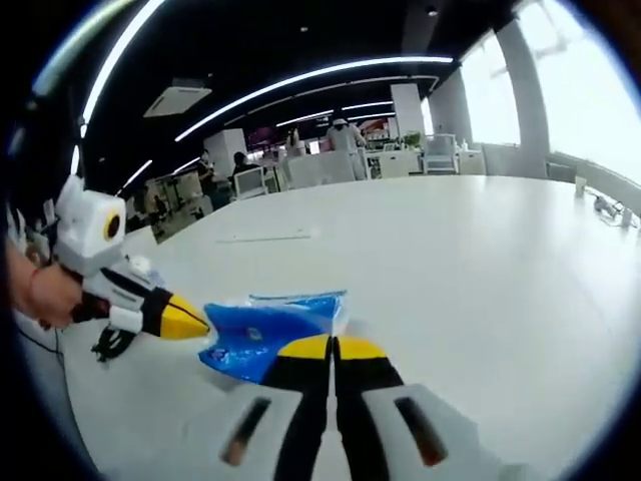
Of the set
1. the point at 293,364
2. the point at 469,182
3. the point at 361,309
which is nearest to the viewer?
the point at 293,364

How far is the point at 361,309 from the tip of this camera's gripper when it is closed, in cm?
9.7

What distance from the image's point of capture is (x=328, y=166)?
4.740ft

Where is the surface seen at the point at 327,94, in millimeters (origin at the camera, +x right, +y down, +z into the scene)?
(-60, -3893, 4494)

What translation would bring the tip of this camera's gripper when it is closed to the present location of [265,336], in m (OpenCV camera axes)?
(-0.065, 0.022, 0.032)

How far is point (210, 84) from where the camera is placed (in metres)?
2.348

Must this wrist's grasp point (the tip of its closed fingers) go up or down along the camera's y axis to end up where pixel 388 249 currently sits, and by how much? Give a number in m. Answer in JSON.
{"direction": "up", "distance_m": 0.047}

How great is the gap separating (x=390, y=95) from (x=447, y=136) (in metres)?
3.284

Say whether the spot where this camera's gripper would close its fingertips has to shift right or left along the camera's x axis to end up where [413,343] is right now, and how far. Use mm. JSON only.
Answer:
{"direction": "right", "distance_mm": 64}

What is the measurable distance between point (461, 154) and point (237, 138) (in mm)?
5591

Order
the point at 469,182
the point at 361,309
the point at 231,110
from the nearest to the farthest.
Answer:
1. the point at 361,309
2. the point at 469,182
3. the point at 231,110

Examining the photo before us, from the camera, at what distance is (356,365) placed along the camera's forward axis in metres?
0.076

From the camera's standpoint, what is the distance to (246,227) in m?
0.589

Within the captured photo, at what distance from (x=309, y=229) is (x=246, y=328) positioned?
12.71 inches

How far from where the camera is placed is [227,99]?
331.1 cm

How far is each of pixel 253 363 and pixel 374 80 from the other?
546.7 centimetres

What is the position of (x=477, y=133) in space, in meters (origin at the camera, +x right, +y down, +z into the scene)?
(2.685, -2.000, 2.728)

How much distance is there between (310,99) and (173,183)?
4.305 m

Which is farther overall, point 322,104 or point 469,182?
point 322,104

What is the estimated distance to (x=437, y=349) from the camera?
150 mm

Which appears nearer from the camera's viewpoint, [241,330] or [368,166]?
[241,330]

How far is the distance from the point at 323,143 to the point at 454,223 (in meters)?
3.141

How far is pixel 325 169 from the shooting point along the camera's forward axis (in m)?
1.446

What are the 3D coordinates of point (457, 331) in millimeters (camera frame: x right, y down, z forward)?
(120, 82, 159)

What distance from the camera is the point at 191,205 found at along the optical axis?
4035 millimetres

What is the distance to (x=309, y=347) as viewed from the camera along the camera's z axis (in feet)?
0.303

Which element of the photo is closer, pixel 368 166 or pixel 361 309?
pixel 361 309
